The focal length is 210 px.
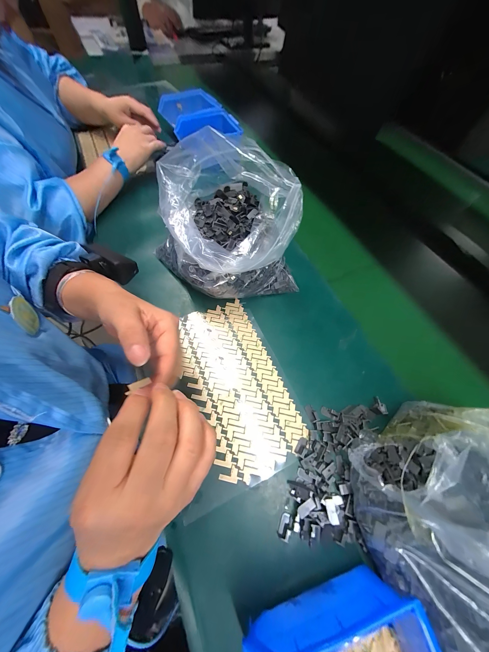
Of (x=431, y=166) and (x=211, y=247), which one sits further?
(x=431, y=166)

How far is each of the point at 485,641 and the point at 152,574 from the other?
0.909 ft

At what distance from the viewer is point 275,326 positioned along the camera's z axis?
343 mm

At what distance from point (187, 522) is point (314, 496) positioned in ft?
0.47

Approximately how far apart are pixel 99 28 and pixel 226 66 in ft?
1.56

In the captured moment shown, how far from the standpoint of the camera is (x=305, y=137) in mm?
725

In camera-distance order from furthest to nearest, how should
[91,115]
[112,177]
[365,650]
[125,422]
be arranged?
[91,115] > [112,177] > [365,650] > [125,422]

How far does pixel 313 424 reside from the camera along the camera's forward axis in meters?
0.27

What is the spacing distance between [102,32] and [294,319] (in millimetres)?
1281

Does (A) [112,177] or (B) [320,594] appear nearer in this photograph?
(B) [320,594]

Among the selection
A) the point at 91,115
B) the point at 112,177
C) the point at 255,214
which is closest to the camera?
the point at 255,214

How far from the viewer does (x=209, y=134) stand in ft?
0.82

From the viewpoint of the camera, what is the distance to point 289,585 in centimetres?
20.8

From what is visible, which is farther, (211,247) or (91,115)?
(91,115)

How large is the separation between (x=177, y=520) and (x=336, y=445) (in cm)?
20.3

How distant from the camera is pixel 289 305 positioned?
353 mm

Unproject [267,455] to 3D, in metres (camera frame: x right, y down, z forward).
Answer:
(0.029, 0.161, 0.256)

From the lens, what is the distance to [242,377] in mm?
295

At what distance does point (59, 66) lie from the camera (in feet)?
1.60

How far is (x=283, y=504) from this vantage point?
0.774 ft

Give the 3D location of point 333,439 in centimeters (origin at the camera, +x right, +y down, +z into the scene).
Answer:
(11.1, 14.1, 25.7)

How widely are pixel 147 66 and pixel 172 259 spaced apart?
0.92 meters

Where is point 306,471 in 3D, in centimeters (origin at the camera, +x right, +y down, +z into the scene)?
(7.4, 17.2, 24.5)
